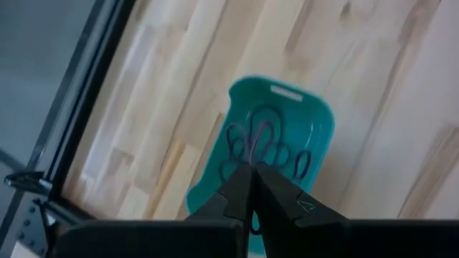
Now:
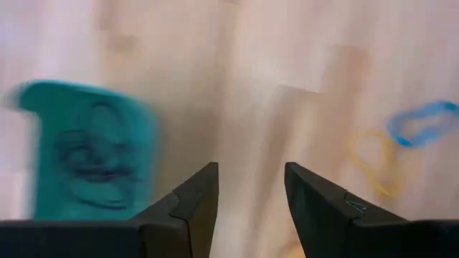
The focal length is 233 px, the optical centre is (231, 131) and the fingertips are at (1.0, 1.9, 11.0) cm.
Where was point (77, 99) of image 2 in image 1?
[258, 99]
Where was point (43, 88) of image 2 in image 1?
[246, 83]
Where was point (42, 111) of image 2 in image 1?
[235, 101]
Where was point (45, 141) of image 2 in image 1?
[225, 125]
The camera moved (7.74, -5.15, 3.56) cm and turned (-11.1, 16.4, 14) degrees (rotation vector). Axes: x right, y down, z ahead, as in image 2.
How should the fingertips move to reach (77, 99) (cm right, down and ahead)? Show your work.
Same point in image 1: (258, 99)
Lens distortion: small
Without the rotation = (258, 99) rotated by (11.1, -16.4, -14) degrees = (176, 53)
Parallax in x = 176 − 77 = 99 px
Pixels from centre = 176 − 231 = -55 px
Depth = (focal length × move right − pixels from centre × move ahead) ÷ parallax = (233 × 7.74 − (-55) × 3.56) ÷ 99 = (1803.42 − (-195.8)) ÷ 99 = 1999.22 ÷ 99 = 20.2 cm
Right of the camera ≈ -13.5 cm
Down from the camera ≈ -2.8 cm
From the fingertips = (right, down, depth) − fingertips = (-13.5, -2.8, 20.2) − (1.0, 1.9, 11.0) = (-14.5, -4.7, 9.2) cm
Between the fingers? no
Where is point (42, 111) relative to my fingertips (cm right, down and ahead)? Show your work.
Same point in image 1: (235, 101)
Lens distortion: small
Without the rotation = (235, 101) rotated by (11.1, -16.4, -14) degrees = (152, 60)
Parallax in x = 152 − 42 = 110 px
Pixels from centre = 152 − 231 = -79 px
Depth = (focal length × move right − pixels from centre × move ahead) ÷ parallax = (233 × 7.74 − (-79) × 3.56) ÷ 110 = (1803.42 − (-281.24)) ÷ 110 = 2084.66 ÷ 110 = 19.0 cm
Right of the camera ≈ -15.6 cm
Down from the camera ≈ -1.6 cm
From the fingertips = (right, down, depth) − fingertips = (-15.6, -1.6, 19.0) − (1.0, 1.9, 11.0) = (-16.6, -3.5, 8.0) cm
Between the fingers? no
